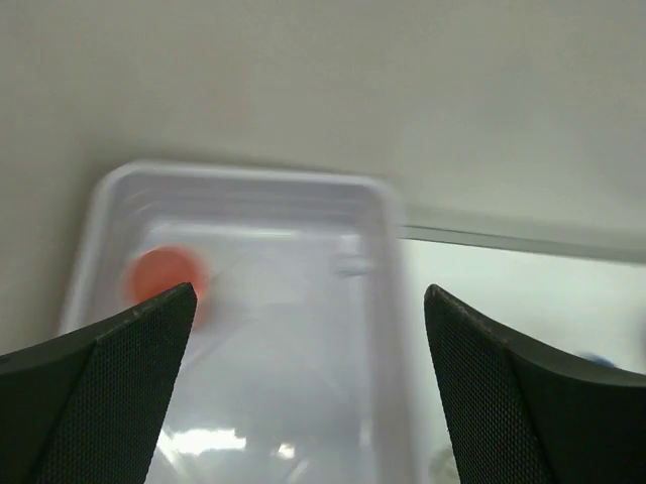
Measured sideways from the fingers, the position of the plastic bin at pixel x=243, y=174 is 10 centimetres left.
The horizontal offset in the image from the tool tip to the salmon cup at pixel x=167, y=277 is 18 centimetres left.
Moving straight along its axis, the tool tip reaches the level of the salmon cup at pixel x=167, y=277 after 18 centimetres.
Looking down the gripper's axis, the fingertips are behind the plastic bin at pixel x=243, y=174 by 33 centimetres.
